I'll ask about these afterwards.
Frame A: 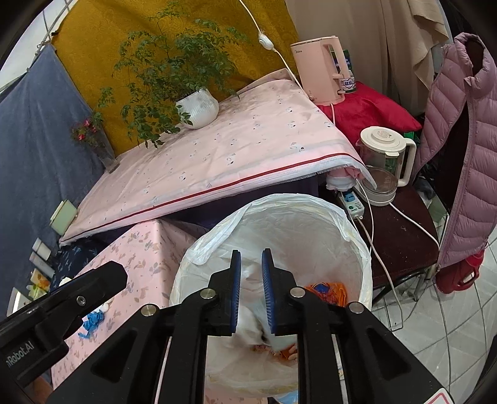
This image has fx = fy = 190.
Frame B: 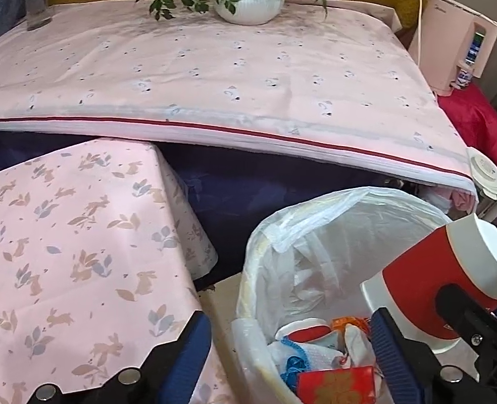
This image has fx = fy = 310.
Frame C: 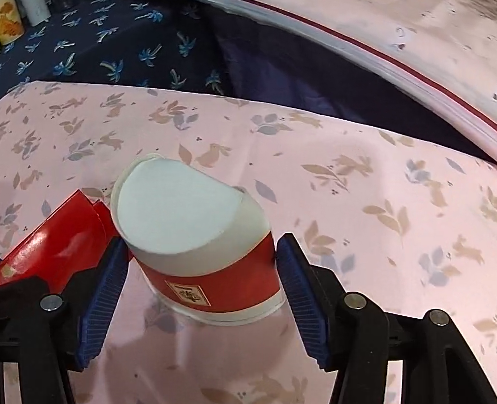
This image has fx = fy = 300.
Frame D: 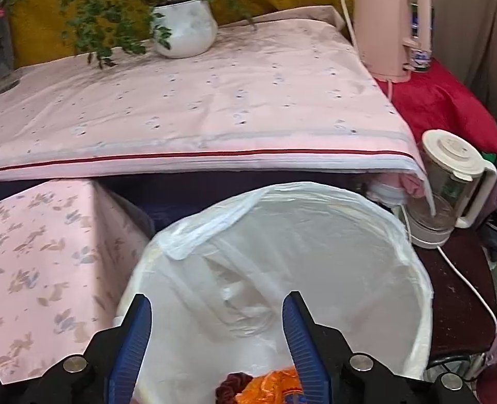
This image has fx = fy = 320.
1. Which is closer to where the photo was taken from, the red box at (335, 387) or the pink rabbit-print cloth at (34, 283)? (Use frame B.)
The pink rabbit-print cloth
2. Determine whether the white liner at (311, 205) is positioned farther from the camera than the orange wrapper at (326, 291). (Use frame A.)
Nope
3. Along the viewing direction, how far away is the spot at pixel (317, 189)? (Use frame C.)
Roughly 7.9 inches
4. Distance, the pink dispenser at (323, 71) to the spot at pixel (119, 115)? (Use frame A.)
Roughly 42.7 inches
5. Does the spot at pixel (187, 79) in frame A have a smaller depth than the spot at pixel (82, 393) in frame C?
Nope
